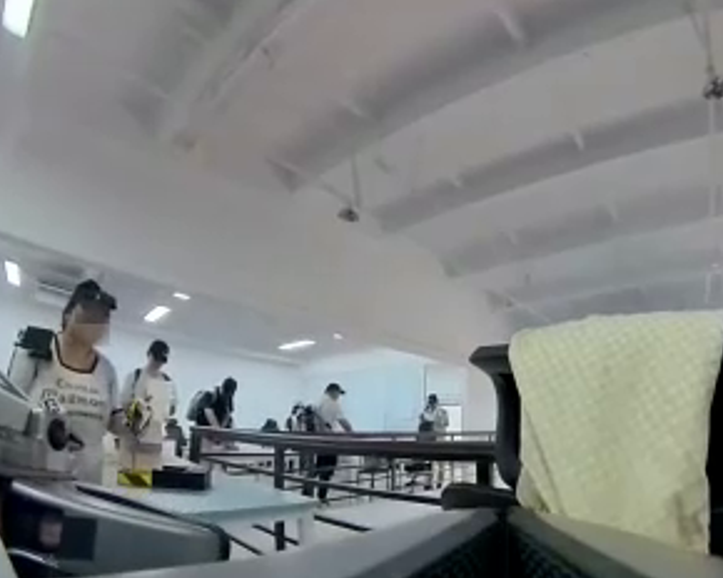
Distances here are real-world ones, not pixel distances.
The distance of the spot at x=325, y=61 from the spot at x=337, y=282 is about 2.9 m.
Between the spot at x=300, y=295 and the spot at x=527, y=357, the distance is 4.9 m.
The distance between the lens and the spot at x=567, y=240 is 4.1 m.
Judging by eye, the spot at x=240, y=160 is 3.9 m from the camera.
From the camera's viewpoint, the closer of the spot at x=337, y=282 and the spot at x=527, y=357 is the spot at x=527, y=357.
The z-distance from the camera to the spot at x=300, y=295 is 5.1 m.
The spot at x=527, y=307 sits 5.5 m from the camera.
